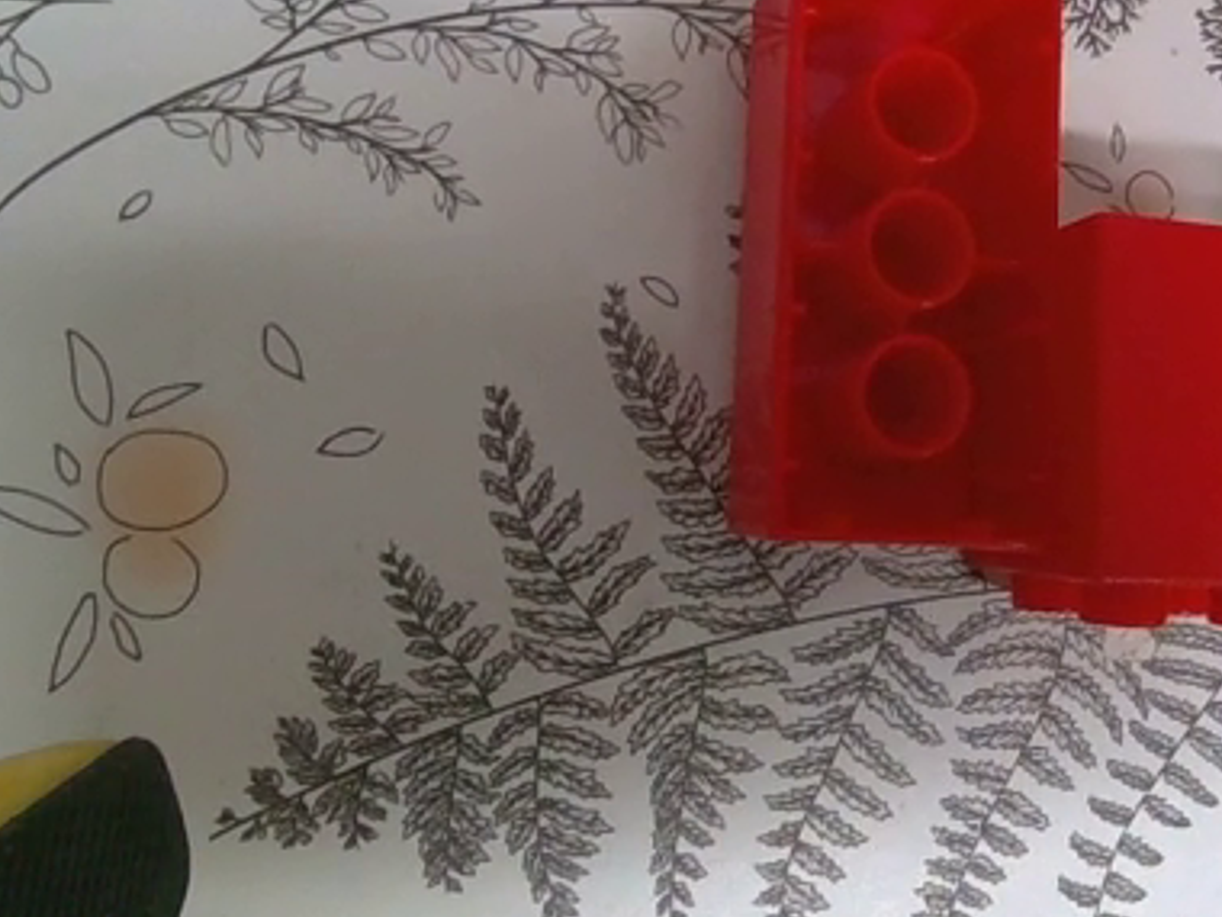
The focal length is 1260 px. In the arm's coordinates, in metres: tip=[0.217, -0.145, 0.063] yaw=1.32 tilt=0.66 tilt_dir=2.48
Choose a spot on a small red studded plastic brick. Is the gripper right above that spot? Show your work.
Small red studded plastic brick: at (902, 75)
Where the gripper would land: (648, 701)
Gap right in the image ≈ 0.025 m
Gap up in the image ≈ 0.068 m
Image right, in the arm's axes = (cos(yaw), sin(yaw)) = (cos(1.32), sin(1.32)) = (0.248, 0.969)
Image up, in the arm's axes = (-sin(yaw), cos(yaw)) = (-0.969, 0.248)
Move = gap right × image right + gap up × image up = 0.025 × (0.248, 0.969) + 0.068 × (-0.969, 0.248) = (-0.060, 0.041) m
Goal = tip + move = (0.217, -0.145) + (-0.060, 0.041) = (0.157, -0.104) m
Length of the move = √((-0.060)² + 0.041²) = 0.073 m
Lined up (within 0.02 m)? 0.073 ≥ 0.02, so no
